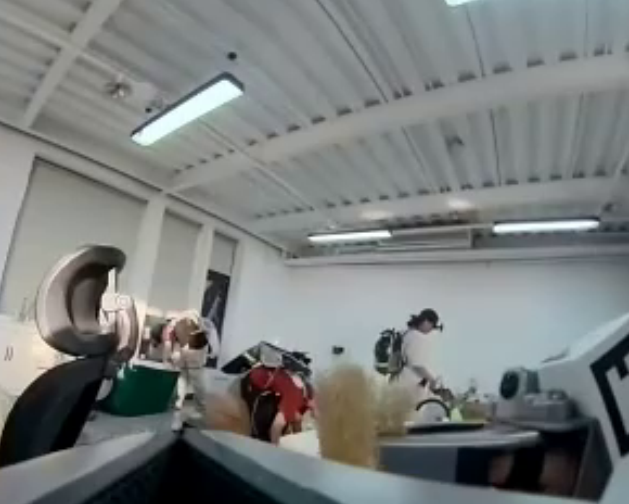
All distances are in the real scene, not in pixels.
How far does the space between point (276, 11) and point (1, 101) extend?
270.7cm

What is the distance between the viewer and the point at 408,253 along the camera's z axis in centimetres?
470.8

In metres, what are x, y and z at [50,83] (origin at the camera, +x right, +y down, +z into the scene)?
(-1.915, -1.406, 1.824)

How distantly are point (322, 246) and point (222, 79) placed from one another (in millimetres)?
3567

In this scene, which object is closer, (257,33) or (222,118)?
(257,33)

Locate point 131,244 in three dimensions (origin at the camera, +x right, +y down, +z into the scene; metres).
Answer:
(-2.157, -0.111, 3.487)

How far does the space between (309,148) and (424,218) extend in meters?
2.225

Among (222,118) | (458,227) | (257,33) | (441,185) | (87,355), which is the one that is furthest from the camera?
(458,227)

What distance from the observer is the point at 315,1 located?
1.692 m

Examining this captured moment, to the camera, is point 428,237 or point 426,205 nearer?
point 426,205

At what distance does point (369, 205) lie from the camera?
14.076ft

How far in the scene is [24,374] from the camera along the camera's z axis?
1.922 m

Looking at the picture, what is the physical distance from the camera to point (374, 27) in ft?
6.177

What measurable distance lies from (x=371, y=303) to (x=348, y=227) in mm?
1119

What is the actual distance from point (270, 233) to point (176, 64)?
3151mm

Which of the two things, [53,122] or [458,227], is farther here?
[458,227]

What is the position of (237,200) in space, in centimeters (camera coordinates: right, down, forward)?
(-100.6, -70.3, 435.7)

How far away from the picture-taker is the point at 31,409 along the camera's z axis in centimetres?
23.2

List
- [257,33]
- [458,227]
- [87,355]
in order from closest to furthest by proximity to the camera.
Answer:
[87,355] < [257,33] < [458,227]

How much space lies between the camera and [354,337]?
4.782m

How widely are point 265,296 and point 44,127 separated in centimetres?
390.5

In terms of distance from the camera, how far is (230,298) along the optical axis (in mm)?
4804

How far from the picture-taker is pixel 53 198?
2.615 meters
